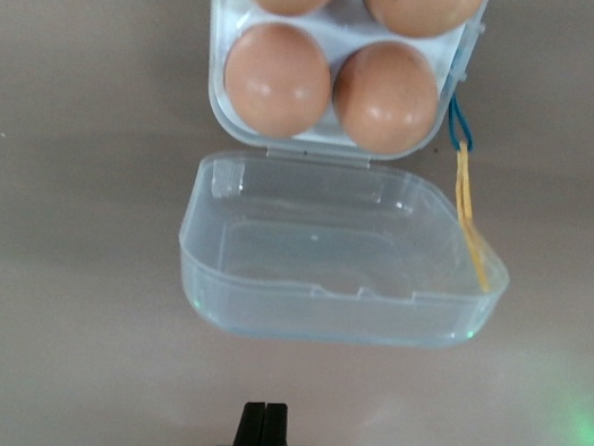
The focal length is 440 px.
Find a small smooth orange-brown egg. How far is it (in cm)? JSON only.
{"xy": [415, 11], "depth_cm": 14.1}
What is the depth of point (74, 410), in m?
0.36
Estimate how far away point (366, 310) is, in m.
0.15
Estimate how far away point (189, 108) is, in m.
0.21
